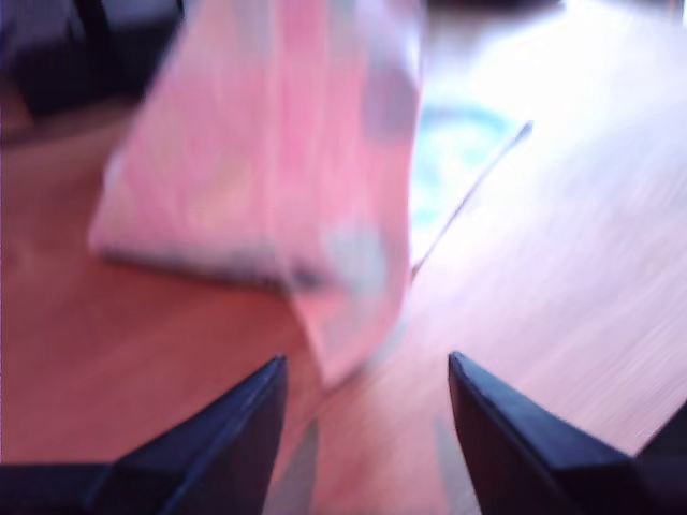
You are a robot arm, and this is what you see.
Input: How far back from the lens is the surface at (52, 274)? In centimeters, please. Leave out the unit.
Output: 26.4
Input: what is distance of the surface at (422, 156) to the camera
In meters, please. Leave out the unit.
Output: 0.334
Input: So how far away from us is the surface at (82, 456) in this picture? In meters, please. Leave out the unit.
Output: 0.187
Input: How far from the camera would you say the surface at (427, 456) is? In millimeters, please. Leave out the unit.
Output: 180
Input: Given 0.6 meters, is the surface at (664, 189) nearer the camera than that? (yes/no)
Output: yes
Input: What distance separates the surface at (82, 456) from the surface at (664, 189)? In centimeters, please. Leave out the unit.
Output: 33.3
